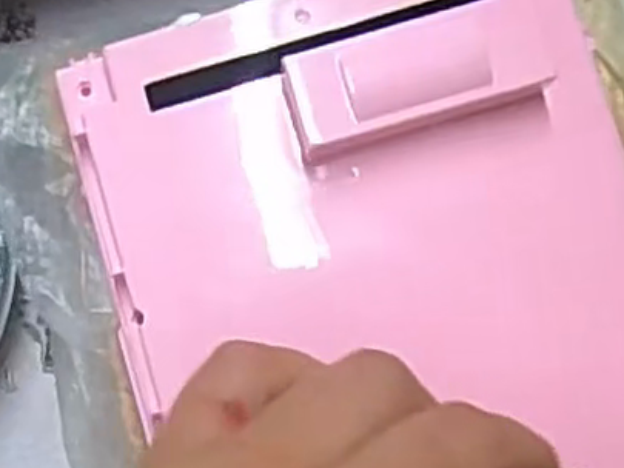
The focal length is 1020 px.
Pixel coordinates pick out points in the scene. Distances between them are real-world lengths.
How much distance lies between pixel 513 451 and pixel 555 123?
8.9 cm

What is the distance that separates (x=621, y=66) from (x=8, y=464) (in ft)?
0.651

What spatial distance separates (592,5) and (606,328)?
0.085 m

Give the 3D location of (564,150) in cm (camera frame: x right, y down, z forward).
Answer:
(5.8, -1.9, 24.9)

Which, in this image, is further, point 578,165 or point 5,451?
point 5,451

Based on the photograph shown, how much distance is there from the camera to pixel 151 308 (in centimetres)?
24.1

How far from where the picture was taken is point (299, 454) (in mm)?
186

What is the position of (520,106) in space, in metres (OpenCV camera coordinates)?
(0.048, -0.030, 0.249)

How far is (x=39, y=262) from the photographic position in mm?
265

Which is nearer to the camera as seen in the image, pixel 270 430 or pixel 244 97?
pixel 270 430

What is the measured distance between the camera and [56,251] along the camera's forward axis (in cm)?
26.5

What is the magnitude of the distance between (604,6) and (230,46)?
9.7 centimetres

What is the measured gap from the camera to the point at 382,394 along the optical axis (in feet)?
0.641

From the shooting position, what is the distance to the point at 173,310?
0.793 feet

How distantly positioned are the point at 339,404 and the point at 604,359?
0.259ft

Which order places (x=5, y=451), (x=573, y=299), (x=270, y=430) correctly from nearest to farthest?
1. (x=270, y=430)
2. (x=573, y=299)
3. (x=5, y=451)

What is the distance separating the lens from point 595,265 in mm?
247

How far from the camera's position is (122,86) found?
0.247 m

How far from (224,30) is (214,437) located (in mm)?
106

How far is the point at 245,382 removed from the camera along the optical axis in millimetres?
201

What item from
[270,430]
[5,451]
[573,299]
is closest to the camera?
[270,430]

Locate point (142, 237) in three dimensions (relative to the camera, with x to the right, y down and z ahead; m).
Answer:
(-0.041, 0.001, 0.242)
